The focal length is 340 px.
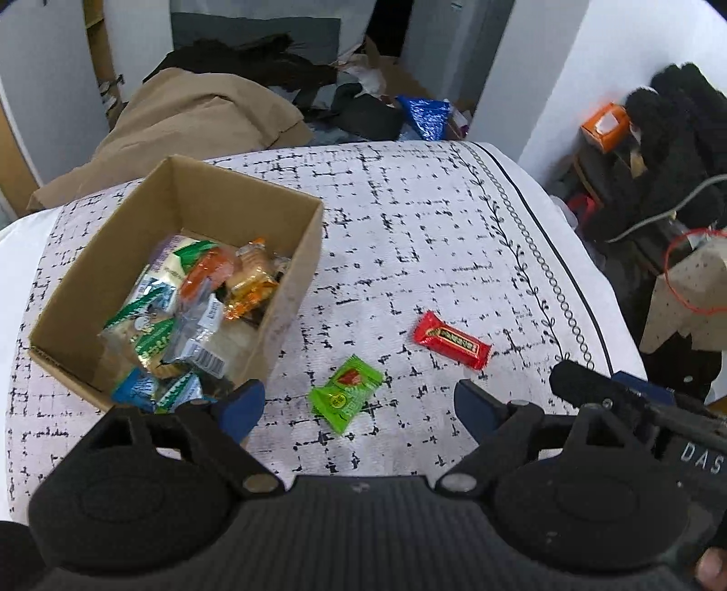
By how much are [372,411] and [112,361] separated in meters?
0.230

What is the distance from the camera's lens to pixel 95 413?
21.3cm

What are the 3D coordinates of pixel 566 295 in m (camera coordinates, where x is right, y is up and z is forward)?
(0.240, 0.008, 0.340)

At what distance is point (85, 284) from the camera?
0.191 metres

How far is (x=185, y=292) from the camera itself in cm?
22.4

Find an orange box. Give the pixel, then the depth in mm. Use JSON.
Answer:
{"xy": [605, 125], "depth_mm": 625}

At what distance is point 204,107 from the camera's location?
57.9cm

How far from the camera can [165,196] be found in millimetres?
262

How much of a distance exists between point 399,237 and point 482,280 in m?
0.100

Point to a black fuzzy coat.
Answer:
(673, 137)

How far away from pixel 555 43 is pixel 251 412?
0.894 meters

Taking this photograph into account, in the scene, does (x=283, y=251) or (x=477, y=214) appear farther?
(x=477, y=214)

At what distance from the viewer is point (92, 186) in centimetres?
42.9

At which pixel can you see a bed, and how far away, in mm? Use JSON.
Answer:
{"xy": [409, 218], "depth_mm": 374}

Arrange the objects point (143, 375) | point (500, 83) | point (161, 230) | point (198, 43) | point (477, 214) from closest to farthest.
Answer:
point (143, 375)
point (161, 230)
point (477, 214)
point (500, 83)
point (198, 43)

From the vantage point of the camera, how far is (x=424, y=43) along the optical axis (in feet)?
3.627

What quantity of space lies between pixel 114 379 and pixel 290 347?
0.164 metres

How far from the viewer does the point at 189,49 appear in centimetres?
105.1

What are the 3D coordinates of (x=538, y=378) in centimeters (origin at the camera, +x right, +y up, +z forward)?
(17.3, -7.4, 29.0)

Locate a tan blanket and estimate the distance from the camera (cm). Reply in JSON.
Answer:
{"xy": [191, 114], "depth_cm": 53.7}

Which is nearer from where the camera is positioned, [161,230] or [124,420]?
[124,420]
